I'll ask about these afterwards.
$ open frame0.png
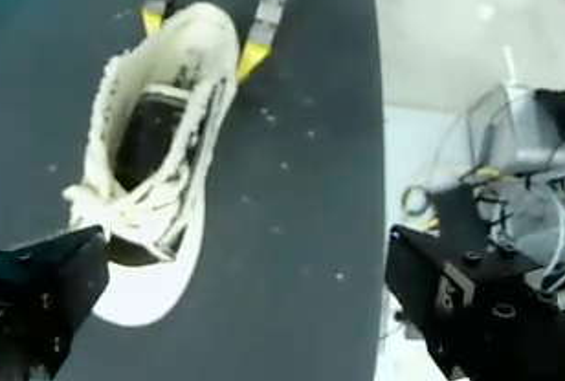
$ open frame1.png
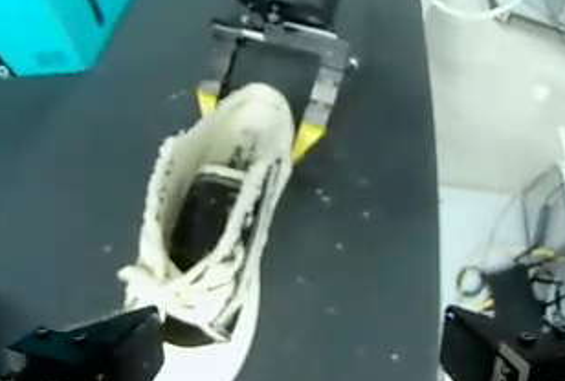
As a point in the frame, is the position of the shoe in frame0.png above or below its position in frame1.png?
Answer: above
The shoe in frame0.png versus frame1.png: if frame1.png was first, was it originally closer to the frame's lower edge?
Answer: yes
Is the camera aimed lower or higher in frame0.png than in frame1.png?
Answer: lower
